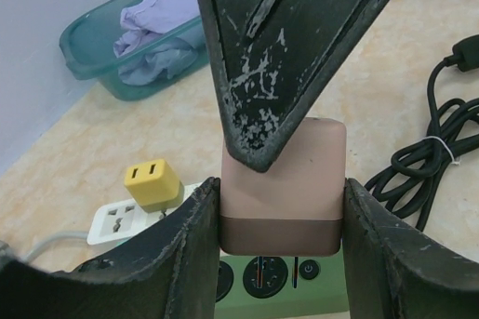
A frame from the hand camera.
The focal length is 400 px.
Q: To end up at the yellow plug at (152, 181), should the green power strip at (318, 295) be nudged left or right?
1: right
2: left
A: 2
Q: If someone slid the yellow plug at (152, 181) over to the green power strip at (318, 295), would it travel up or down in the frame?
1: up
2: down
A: 2
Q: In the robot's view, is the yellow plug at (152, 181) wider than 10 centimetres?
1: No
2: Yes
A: 1
